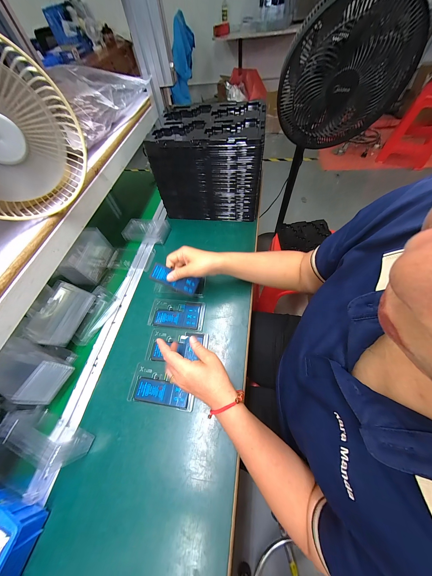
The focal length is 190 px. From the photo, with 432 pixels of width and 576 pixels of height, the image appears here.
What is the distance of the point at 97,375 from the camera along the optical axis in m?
0.415

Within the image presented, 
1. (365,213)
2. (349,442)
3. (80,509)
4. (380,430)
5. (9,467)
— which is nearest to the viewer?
(380,430)

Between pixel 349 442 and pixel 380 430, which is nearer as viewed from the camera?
pixel 380 430

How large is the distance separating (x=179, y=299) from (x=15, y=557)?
1.437 feet

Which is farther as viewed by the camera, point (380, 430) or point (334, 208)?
point (334, 208)

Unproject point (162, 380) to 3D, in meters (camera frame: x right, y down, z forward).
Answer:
(-0.107, 0.184, 0.387)

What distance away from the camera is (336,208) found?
5.843 ft

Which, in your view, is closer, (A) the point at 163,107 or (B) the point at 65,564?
(B) the point at 65,564

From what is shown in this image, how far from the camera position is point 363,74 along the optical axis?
52.8 cm

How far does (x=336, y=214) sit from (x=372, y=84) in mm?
1382

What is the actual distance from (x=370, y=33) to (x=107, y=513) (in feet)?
3.581

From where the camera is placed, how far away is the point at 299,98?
1.915ft

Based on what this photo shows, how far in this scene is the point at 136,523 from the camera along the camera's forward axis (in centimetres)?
29.6

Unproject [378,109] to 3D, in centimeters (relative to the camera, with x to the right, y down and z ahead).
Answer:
(48.6, -53.3, 58.8)

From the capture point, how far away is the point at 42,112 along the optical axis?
0.284m

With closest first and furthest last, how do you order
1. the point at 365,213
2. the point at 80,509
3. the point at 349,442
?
the point at 349,442, the point at 365,213, the point at 80,509

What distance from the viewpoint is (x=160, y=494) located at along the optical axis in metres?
0.311

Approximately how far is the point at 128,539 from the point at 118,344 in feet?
0.980

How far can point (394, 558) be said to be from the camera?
14.8 centimetres

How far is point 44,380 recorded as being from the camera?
351 mm

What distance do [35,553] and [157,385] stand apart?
271 mm

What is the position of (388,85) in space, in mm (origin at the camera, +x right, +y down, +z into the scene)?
(481, -566, 549)

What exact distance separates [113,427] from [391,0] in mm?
1052
